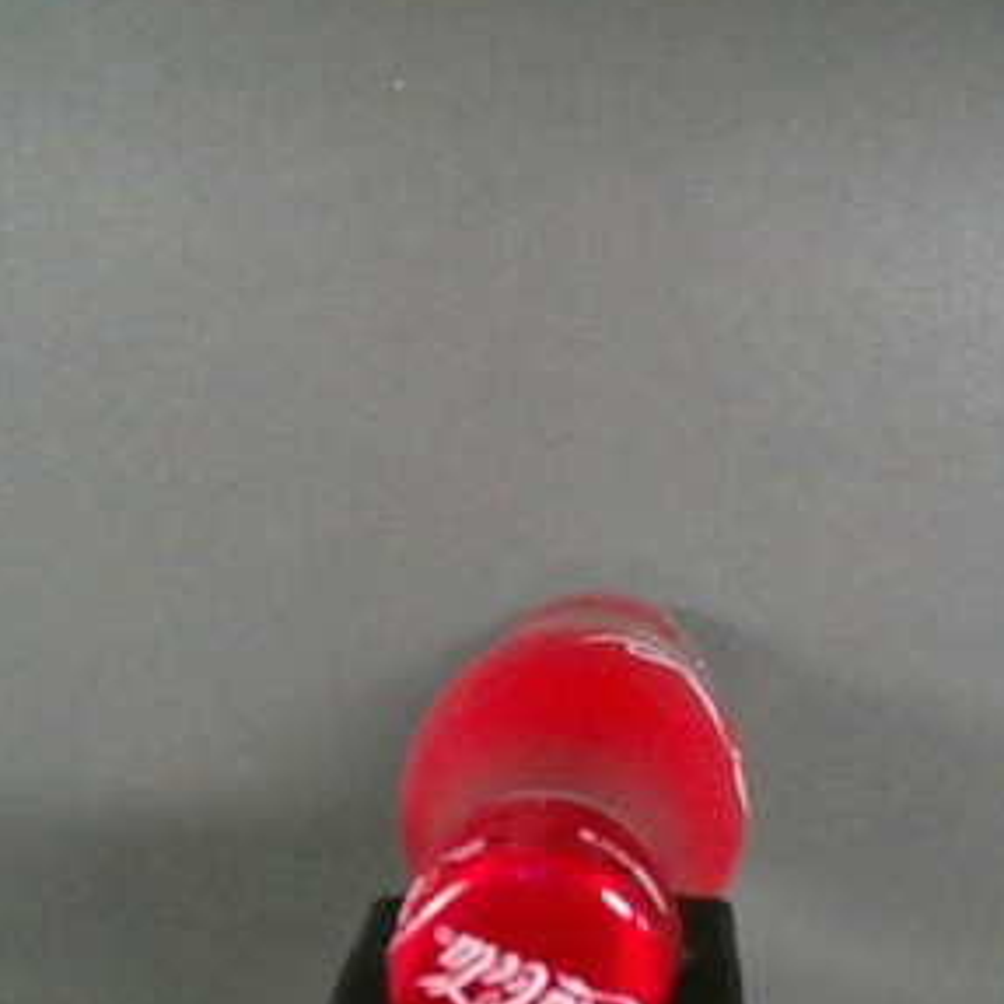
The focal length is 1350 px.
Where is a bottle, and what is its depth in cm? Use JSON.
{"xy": [564, 753], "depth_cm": 17.2}
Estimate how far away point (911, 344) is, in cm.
32.5
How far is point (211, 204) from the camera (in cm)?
32.7
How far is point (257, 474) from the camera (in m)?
0.326
